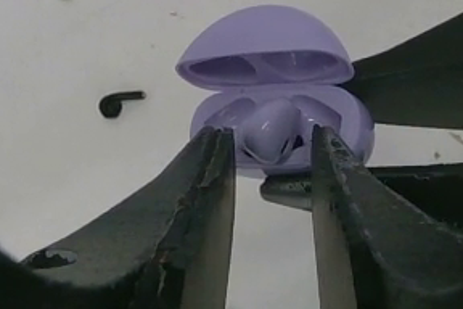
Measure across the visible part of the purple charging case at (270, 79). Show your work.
True span: about 4.3 cm
Endpoints: (254, 6), (292, 171)
Span in pixels = sqrt((292 - 254)^2 + (171 - 6)^2) = 169 px
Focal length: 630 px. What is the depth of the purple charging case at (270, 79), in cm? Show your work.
Distance from the camera = focal length * true span / span in pixels = 630 * 4.3 / 169 = 16.0 cm
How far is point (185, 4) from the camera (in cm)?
45.8
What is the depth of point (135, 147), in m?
0.43
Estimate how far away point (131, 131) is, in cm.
43.6
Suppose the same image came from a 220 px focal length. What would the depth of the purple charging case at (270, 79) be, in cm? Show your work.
Distance from the camera = focal length * true span / span in pixels = 220 * 4.3 / 169 = 5.6 cm
